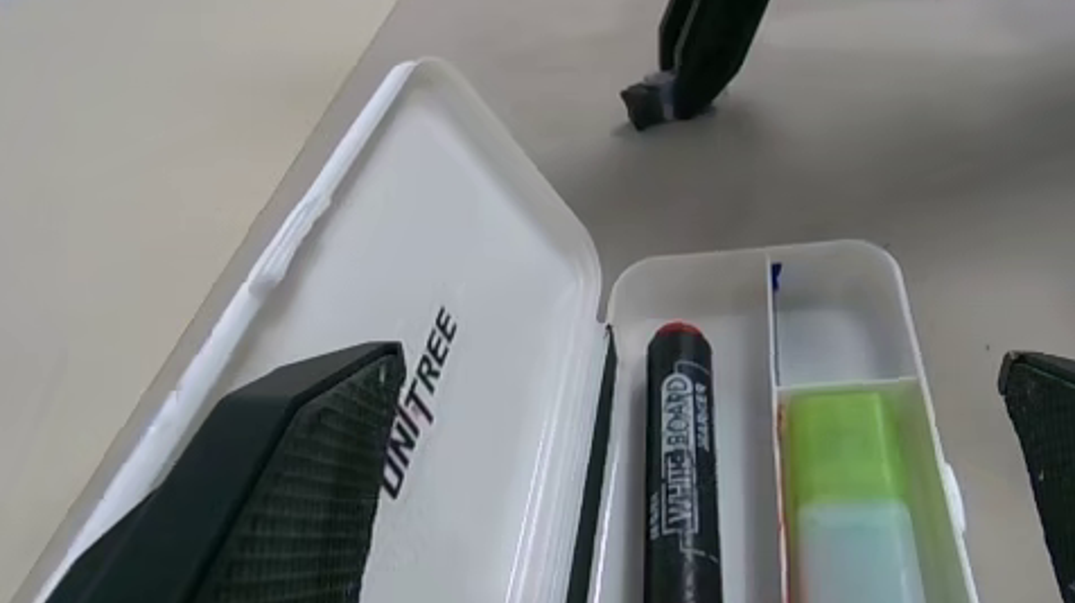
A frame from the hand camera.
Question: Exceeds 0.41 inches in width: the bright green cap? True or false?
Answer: True

